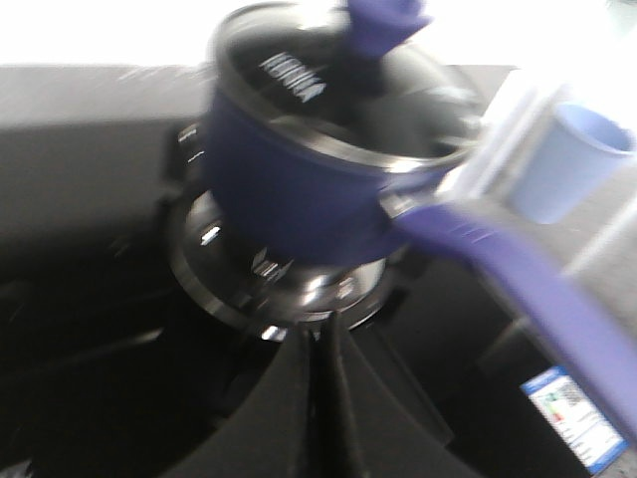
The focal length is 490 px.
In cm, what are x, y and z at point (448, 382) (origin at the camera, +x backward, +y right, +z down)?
(-33.9, 8.9, 11.2)

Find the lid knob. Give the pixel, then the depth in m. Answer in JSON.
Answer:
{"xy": [382, 19], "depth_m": 0.246}

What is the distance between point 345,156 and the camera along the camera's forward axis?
229 mm

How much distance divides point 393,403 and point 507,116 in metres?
0.670

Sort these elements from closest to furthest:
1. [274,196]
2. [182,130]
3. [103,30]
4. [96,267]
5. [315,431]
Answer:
[315,431] → [274,196] → [96,267] → [182,130] → [103,30]

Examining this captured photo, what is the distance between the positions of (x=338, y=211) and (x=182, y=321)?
0.138m

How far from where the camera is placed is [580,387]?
18.4 centimetres

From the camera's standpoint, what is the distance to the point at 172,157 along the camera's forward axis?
383mm

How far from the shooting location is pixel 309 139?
0.229m

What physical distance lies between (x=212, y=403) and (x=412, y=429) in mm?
241

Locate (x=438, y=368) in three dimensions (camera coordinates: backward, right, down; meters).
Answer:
(-0.344, 0.083, 0.105)

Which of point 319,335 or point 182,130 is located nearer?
point 319,335

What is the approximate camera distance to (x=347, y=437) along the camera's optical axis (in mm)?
70

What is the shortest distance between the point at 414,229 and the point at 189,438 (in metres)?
0.168

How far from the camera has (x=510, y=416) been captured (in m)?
0.333

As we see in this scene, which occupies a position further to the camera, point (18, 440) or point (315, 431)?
point (18, 440)

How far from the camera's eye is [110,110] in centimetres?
44.4

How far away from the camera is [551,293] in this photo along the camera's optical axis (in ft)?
0.634
